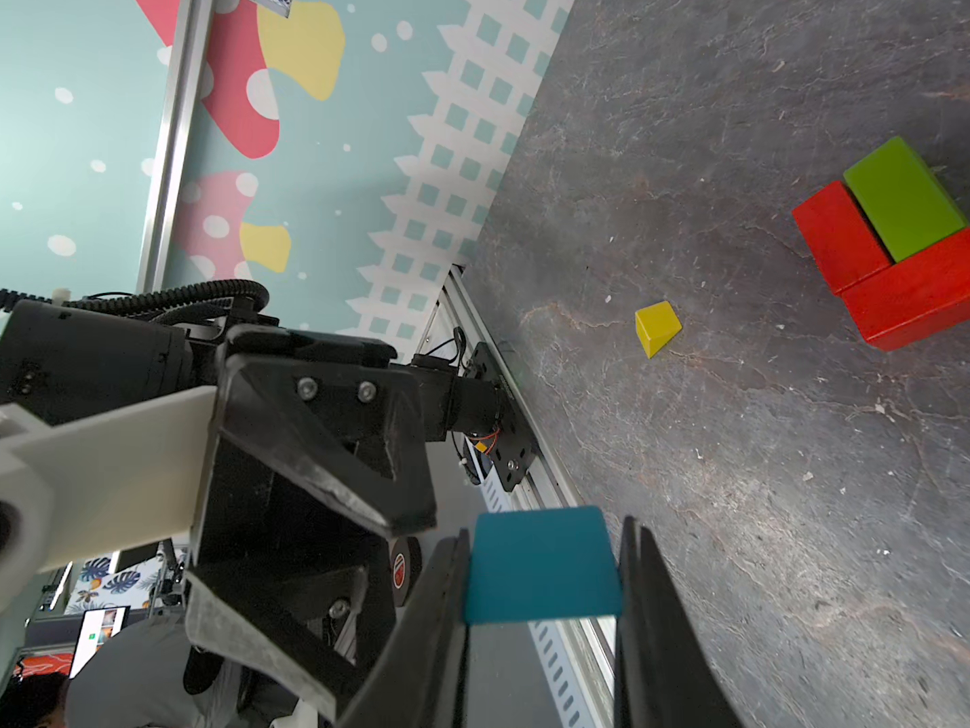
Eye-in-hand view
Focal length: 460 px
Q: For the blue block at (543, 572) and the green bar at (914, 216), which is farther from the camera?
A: The green bar
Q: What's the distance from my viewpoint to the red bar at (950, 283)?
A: About 0.214 metres
